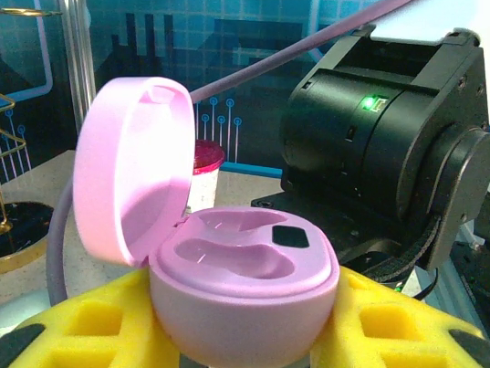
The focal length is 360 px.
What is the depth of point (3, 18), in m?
0.611
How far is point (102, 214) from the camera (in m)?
0.065
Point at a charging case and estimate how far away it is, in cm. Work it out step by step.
Pixel: (244, 278)
Endpoints: (85, 117), (308, 350)
Apparent span = √((308 - 85)² + (350 - 117)²) = 323 px
Physical span ≈ 5.8 cm
Depth = focal length · physical span / apparent span = 360 · 5.8 / 323 = 6.5 cm
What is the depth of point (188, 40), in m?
0.726
